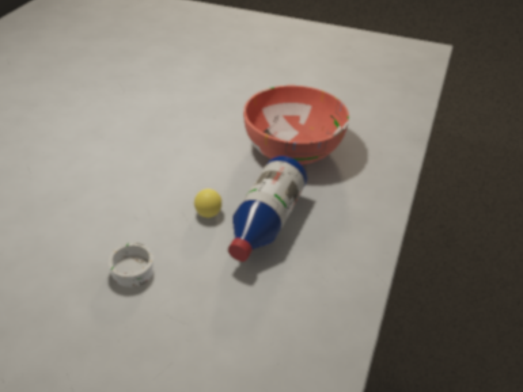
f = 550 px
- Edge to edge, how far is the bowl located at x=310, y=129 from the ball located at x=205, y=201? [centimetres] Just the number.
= 11.4
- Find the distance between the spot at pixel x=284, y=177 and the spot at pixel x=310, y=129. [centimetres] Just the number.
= 21.6
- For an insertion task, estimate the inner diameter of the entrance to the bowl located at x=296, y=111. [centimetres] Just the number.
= 16.6
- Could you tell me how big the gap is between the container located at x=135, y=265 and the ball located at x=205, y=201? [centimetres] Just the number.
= 10.0
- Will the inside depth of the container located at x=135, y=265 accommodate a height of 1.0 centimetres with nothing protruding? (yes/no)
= Yes
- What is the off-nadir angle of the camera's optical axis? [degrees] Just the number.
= 48
